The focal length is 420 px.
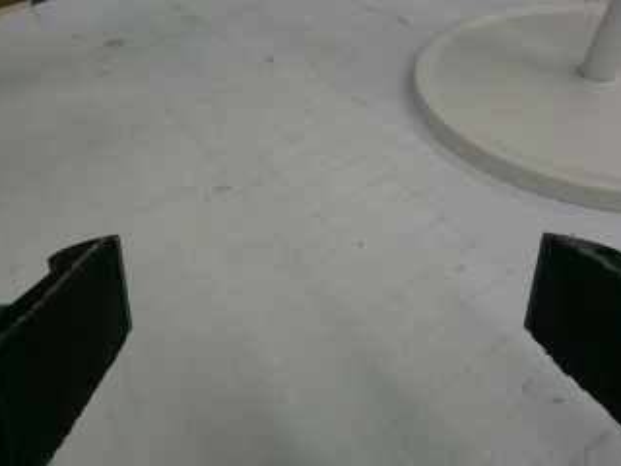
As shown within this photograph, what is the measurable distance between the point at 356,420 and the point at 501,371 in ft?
0.181

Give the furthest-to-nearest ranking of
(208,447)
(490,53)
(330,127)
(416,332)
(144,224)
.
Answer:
(490,53)
(330,127)
(144,224)
(416,332)
(208,447)

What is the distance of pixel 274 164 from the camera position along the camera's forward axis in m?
0.241

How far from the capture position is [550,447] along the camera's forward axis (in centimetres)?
13.8

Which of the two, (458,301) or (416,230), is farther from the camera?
(416,230)

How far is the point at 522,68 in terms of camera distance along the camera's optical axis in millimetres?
269

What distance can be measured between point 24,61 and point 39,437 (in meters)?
0.412

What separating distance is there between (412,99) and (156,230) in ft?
0.584

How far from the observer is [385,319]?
17.1 cm

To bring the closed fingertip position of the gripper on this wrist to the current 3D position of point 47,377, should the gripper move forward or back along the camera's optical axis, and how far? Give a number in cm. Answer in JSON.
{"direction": "back", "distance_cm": 5.0}

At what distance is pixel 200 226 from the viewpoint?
21.1 cm

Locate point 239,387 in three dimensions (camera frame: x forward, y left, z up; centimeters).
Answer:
(15.5, 2.6, -5.7)

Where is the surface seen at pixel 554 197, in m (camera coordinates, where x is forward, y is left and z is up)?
(0.209, -0.116, 0.017)

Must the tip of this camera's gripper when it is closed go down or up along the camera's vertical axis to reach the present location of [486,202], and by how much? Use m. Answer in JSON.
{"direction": "up", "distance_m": 0.021}

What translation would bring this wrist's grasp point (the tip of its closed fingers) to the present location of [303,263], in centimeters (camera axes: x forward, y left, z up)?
(7.9, 0.4, -0.7)

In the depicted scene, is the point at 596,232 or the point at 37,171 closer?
the point at 596,232

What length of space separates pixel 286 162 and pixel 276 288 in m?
0.086

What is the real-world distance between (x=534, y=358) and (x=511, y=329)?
0.042 feet

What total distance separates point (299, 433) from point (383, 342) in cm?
4.6

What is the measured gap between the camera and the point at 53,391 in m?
0.064

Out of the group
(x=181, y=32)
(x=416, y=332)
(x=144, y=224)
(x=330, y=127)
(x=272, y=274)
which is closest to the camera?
(x=416, y=332)

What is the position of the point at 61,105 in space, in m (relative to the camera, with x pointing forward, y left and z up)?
(0.302, 0.187, 0.095)

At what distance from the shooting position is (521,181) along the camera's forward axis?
215 mm

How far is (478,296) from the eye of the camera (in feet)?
0.577

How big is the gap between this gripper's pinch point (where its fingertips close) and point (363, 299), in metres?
0.071

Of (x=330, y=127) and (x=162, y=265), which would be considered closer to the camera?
(x=162, y=265)

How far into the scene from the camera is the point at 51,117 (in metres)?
0.292
